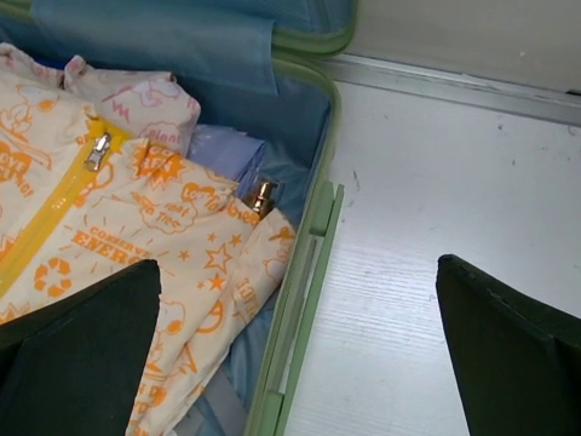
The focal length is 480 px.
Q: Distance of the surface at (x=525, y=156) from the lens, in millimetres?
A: The depth is 519 millimetres.
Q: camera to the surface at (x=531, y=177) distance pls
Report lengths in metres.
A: It's 0.510 metres away.
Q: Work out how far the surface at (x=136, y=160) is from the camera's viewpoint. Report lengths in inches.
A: Estimated at 15.4 inches.
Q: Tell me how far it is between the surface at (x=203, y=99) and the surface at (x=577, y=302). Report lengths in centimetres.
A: Looks like 42.5 centimetres.
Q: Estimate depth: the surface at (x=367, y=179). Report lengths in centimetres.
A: Looks like 51.6 centimetres.
